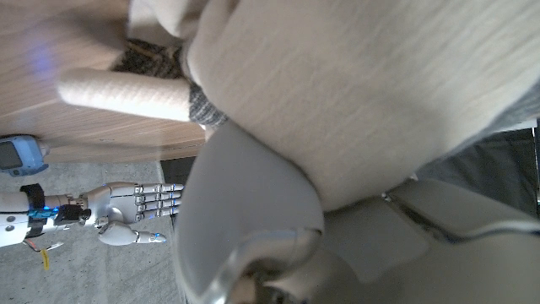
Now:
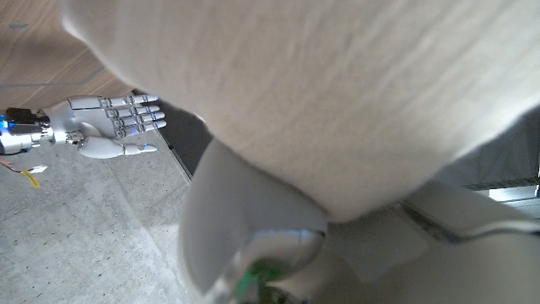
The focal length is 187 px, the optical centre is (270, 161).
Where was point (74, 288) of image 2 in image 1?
out of view
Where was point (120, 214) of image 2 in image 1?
[90, 285]
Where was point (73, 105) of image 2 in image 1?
[113, 193]
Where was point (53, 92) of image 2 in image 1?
[97, 158]
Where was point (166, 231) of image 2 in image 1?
out of view
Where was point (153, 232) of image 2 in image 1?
out of view
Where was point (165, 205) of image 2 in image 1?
[141, 281]
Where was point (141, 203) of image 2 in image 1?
[118, 275]
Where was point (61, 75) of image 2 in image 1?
[112, 153]
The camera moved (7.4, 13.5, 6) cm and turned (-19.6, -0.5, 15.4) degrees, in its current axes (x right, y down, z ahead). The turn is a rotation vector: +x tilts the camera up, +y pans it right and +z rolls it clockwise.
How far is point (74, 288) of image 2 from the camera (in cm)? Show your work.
Match in image 1: out of view, so can't triangulate
Estimated depth ≈ 67.1 cm
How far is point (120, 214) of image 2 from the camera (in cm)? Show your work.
Match in image 1: (90, 285)
Lens distortion: small, but non-square pixels can throw off triangulation
Estimated depth ≈ 85.8 cm
